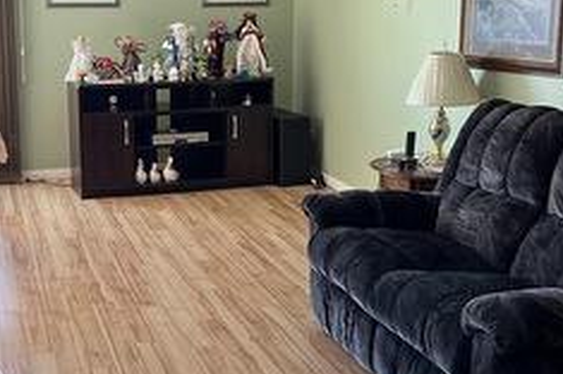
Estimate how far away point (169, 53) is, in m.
6.314
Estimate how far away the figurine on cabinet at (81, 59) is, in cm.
604.7
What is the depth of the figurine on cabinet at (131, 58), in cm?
626.0
